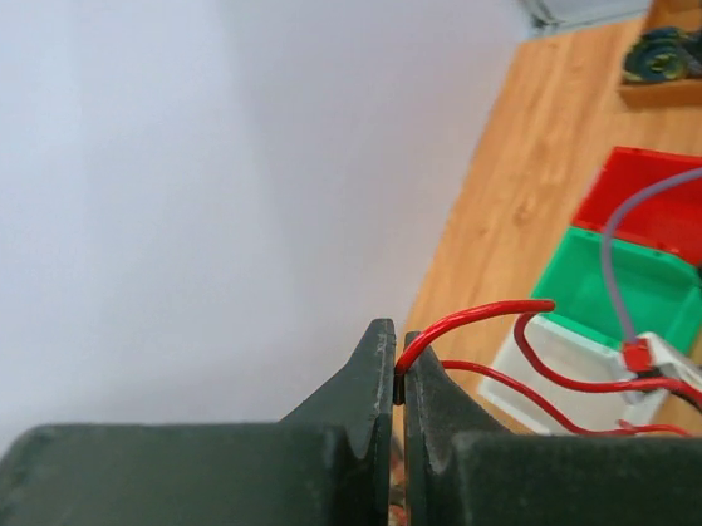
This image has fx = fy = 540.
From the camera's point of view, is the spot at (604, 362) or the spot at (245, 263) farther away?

The spot at (245, 263).

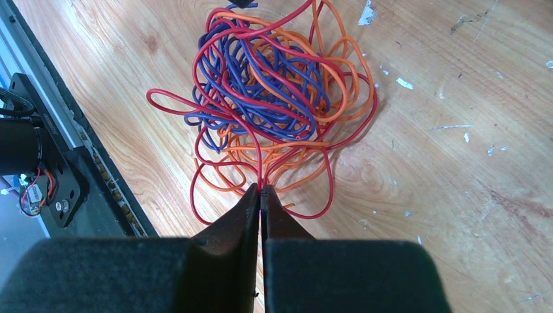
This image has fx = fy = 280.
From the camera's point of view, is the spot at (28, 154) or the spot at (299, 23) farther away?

The spot at (28, 154).

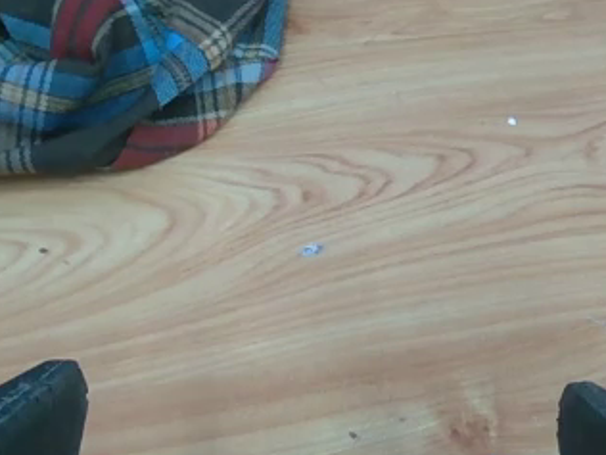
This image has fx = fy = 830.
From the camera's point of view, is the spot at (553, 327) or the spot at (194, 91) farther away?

The spot at (194, 91).

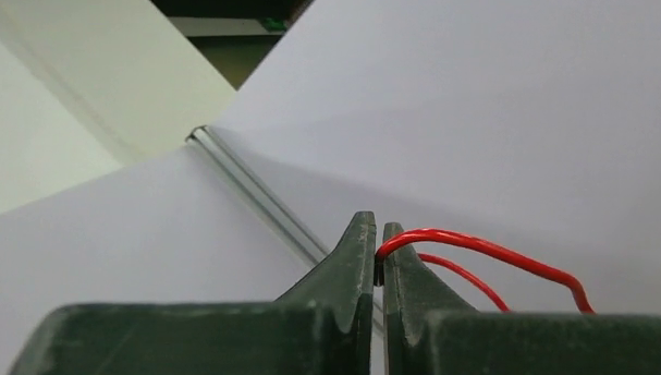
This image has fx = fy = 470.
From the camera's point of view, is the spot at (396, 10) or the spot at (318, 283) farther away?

The spot at (396, 10).

